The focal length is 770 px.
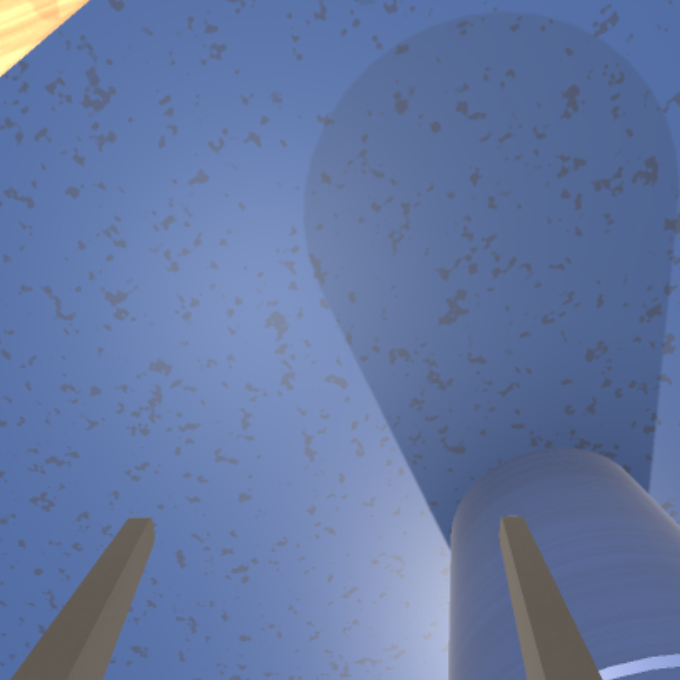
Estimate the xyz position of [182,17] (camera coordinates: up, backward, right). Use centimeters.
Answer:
(7.1, -17.2, -3.4)

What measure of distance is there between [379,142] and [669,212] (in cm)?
7.4

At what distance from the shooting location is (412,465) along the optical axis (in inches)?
8.57

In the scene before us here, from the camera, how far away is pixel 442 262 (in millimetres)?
194

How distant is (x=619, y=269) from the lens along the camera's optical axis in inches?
7.64

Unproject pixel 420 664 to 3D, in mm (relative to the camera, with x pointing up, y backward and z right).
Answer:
(-106, -248, 26)

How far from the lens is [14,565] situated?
0.231m

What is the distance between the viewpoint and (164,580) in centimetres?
23.4

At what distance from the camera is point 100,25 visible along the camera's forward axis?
173 millimetres

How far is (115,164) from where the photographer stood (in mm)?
185

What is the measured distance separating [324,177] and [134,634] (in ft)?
0.510

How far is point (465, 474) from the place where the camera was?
219mm

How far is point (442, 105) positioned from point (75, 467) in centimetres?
13.8

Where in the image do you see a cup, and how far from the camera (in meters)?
(630,624), 0.138 meters

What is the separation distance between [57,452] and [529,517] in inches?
5.07
